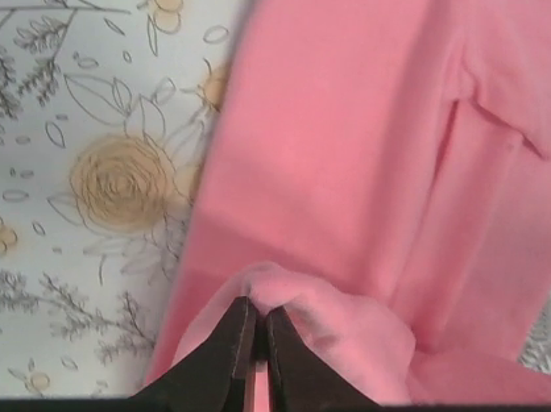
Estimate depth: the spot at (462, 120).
23.8 centimeters.
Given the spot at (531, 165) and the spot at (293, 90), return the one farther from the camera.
The spot at (531, 165).
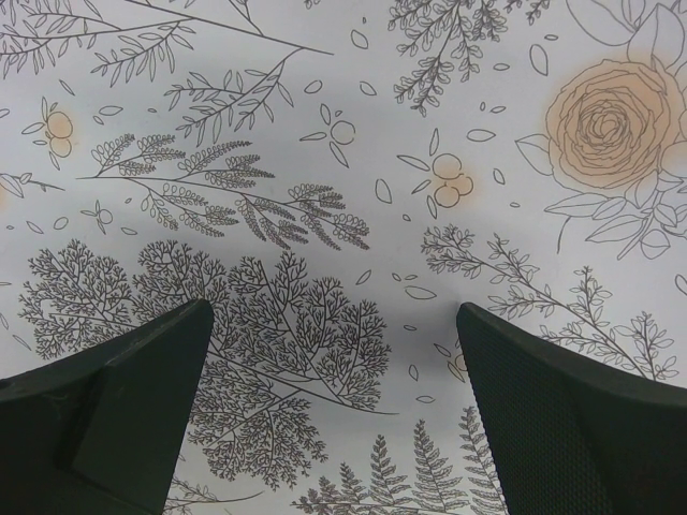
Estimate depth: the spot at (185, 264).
16.2 centimeters.
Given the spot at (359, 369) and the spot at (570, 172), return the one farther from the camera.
The spot at (359, 369).
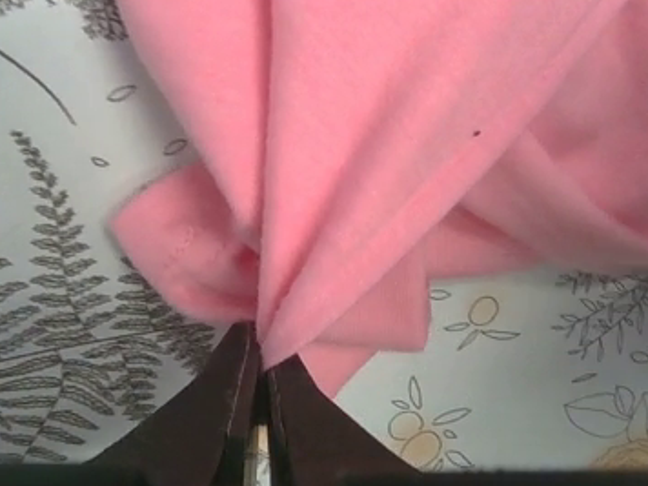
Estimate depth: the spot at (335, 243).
12.8 centimeters.
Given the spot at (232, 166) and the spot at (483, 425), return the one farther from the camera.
The spot at (483, 425).
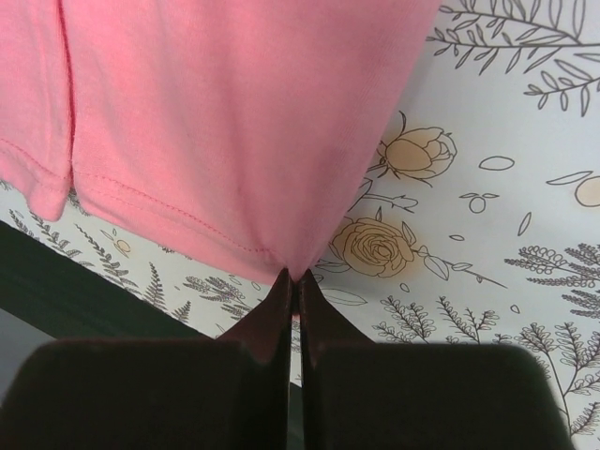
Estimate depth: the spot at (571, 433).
15.6 centimeters.
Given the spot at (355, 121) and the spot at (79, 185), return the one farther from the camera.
The spot at (79, 185).
